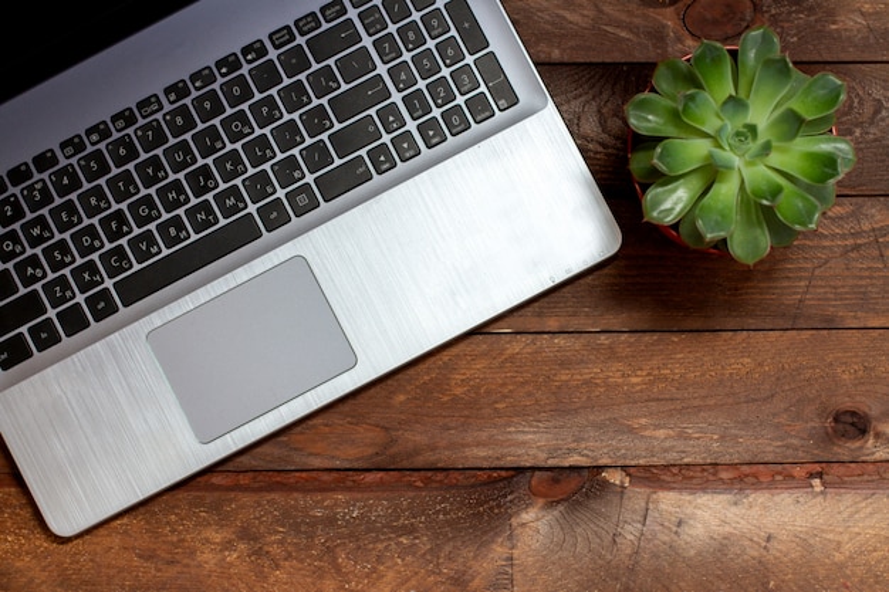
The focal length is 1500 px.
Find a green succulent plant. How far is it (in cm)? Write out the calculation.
Location: (737, 146)
Endpoints: (629, 124), (851, 166)
Size in the image = sqrt((851 - 629)^2 + (166 - 124)^2) = 226 px
Real size: about 12.5 cm
Depth = focal length * real size / size in the image = 1500 * 12.5 / 226 = 83.0 cm
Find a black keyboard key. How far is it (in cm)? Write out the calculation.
Location: (186, 260)
Endpoints: (118, 296), (256, 223)
Size in the image = sqrt((256 - 118)^2 + (296 - 223)^2) = 156 px
Real size: about 9.2 cm
Depth = focal length * real size / size in the image = 1500 * 9.2 / 156 = 88.5 cm
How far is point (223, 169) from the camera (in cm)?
88.3
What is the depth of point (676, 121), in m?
0.837
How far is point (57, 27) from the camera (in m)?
0.867
